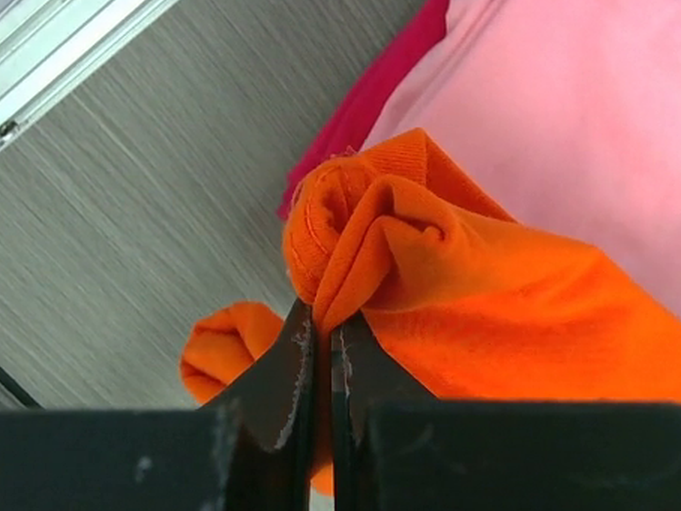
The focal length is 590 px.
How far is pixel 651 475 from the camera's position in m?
0.03

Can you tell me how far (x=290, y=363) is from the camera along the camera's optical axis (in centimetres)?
10.0

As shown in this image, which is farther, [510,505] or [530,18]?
[530,18]

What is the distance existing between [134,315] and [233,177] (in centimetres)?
9.5

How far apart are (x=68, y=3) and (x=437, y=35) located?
189 millimetres

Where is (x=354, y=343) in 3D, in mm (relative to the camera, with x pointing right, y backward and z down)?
(3, -111, 16)

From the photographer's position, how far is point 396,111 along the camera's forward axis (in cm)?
26.7

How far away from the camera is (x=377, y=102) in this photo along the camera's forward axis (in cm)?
27.5

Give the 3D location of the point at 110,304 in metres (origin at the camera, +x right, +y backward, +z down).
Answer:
(-0.126, -0.321, 0.027)

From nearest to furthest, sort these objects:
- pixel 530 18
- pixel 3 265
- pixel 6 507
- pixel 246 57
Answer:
1. pixel 6 507
2. pixel 530 18
3. pixel 246 57
4. pixel 3 265

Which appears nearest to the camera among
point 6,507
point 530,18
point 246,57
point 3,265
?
point 6,507

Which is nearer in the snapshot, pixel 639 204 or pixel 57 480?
pixel 57 480

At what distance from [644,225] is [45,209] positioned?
297mm

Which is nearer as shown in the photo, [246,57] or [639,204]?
[639,204]

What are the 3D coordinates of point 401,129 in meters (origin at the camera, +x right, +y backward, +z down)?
(0.027, -0.258, -0.056)

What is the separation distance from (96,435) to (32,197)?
311 millimetres

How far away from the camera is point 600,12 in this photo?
9.63 inches

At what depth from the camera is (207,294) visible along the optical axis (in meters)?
0.32

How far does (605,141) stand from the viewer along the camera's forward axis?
258mm

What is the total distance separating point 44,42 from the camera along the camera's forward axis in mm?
299

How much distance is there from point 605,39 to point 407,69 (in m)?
0.09

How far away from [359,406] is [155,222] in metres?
0.25

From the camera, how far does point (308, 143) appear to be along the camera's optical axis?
30.4 cm
